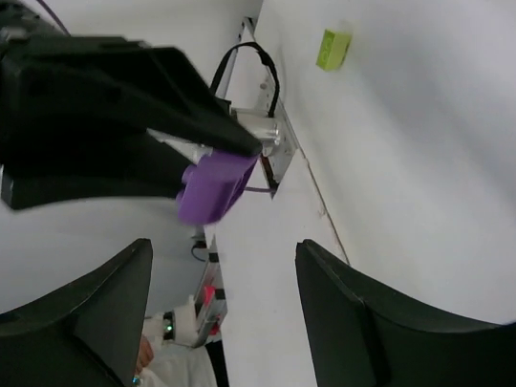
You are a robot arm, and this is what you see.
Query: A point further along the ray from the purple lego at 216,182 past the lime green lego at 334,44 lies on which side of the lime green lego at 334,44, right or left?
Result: Right
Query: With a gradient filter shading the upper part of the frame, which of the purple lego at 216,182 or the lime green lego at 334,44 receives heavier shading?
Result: The lime green lego
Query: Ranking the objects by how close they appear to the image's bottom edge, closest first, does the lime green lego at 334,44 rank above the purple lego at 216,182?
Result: No
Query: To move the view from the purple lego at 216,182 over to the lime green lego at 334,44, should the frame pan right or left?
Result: Right
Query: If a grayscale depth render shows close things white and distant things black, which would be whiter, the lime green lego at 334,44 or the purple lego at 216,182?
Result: The purple lego
